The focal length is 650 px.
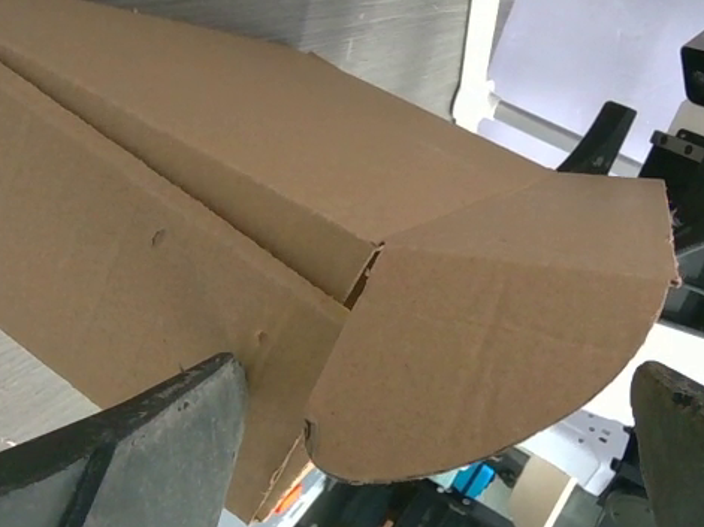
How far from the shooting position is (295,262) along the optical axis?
0.465 ft

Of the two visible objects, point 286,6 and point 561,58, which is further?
point 561,58

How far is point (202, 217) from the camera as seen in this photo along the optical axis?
0.481ft

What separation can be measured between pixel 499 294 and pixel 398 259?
0.071 ft

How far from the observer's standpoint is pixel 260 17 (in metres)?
0.374

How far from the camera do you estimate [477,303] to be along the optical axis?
0.127m

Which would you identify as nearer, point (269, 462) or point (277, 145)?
point (269, 462)

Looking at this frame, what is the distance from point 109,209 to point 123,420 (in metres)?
0.071

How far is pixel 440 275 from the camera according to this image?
129mm

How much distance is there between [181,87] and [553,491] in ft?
4.038

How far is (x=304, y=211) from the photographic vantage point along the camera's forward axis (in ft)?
0.459

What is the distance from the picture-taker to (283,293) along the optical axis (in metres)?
0.136

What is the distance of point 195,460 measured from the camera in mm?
107

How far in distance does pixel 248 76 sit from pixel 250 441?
0.521ft

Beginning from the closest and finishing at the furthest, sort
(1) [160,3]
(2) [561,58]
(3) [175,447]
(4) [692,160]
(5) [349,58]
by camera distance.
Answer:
(3) [175,447] → (1) [160,3] → (4) [692,160] → (5) [349,58] → (2) [561,58]

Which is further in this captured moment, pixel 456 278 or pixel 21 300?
pixel 21 300

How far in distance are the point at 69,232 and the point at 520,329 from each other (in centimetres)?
10.8

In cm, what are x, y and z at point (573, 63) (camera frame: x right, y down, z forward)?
(27.4, -24.8, 77.2)

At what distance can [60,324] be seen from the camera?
16.7 centimetres

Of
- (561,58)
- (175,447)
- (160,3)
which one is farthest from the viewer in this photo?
(561,58)

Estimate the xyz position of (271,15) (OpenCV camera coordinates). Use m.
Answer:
(-0.044, -0.141, 0.380)

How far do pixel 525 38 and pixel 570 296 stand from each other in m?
0.745

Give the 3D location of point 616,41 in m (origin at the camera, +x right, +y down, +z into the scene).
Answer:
(0.316, -0.267, 0.737)
